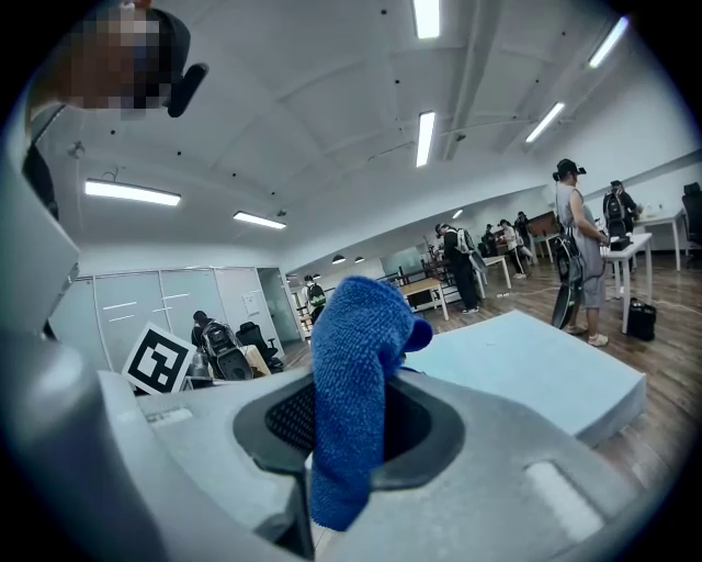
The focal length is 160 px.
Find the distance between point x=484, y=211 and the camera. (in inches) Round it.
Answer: 192 inches
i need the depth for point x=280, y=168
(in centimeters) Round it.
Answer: 257 centimeters
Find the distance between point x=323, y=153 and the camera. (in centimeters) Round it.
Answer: 255 centimeters
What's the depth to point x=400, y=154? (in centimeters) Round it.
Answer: 292 centimeters
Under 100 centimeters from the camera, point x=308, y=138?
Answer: no
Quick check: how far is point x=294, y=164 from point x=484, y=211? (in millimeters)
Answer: 6354 millimeters
